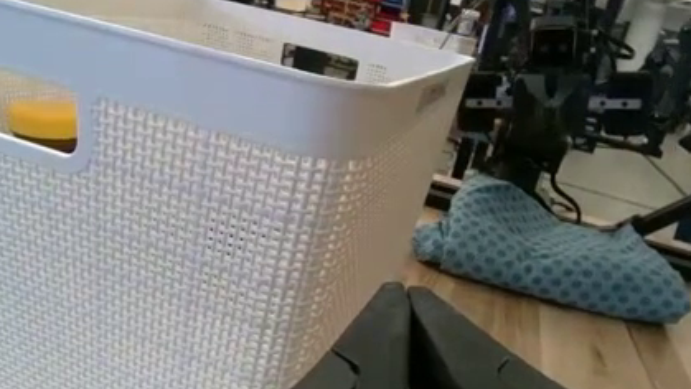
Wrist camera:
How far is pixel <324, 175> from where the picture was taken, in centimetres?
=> 17.6 cm
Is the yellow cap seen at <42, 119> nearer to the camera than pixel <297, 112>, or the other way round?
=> pixel <297, 112>
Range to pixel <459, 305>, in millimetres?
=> 491 mm
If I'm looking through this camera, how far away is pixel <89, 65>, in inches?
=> 7.2 in
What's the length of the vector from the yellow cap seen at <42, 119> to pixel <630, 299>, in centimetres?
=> 53.4 cm
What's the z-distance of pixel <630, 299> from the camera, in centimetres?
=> 52.3 cm
